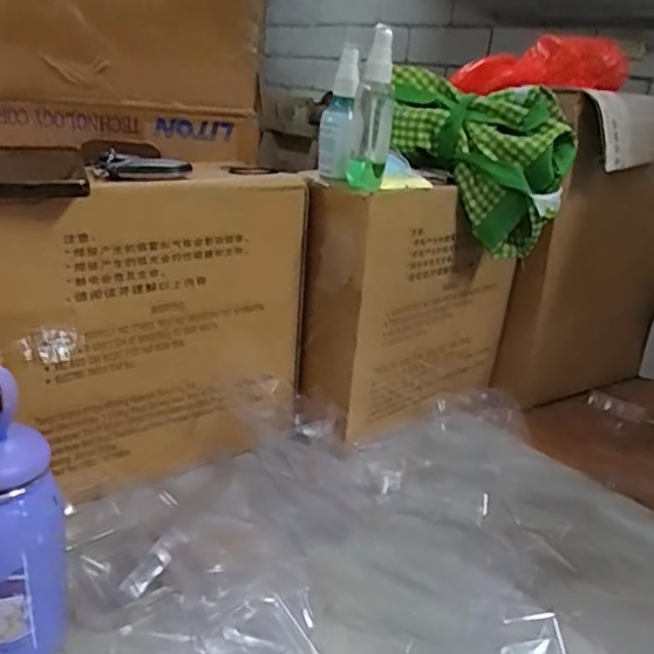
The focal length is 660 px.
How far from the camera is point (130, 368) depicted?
56.7 cm

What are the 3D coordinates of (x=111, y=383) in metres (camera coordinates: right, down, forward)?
(-0.184, 0.049, 0.562)

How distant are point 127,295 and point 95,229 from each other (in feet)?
0.210

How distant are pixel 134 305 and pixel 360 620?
306mm

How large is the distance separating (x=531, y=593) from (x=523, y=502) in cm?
11.6

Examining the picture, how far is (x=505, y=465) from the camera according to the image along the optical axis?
2.188 feet

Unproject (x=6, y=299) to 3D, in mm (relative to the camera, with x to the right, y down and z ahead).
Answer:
(-239, -20, 490)

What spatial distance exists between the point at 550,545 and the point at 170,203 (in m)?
0.429

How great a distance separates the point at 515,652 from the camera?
0.454 metres

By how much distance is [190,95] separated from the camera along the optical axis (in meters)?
0.801

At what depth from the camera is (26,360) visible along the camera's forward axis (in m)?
0.513

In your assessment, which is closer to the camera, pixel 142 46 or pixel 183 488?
pixel 183 488

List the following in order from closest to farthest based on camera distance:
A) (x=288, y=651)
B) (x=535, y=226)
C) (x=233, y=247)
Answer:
(x=288, y=651) → (x=233, y=247) → (x=535, y=226)

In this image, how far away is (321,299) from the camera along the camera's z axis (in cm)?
64.6

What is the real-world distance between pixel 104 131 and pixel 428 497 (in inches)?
20.88

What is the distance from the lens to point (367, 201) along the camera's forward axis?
59.1cm

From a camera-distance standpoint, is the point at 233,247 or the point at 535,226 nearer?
the point at 233,247

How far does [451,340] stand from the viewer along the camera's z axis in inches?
29.86

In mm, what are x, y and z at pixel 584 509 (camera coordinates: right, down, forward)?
(244, 173, 624)

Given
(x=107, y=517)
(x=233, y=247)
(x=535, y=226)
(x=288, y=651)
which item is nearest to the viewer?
(x=288, y=651)

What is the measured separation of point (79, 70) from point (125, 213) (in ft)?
1.016

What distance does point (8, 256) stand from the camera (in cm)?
47.7

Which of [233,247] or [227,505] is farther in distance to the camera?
[233,247]
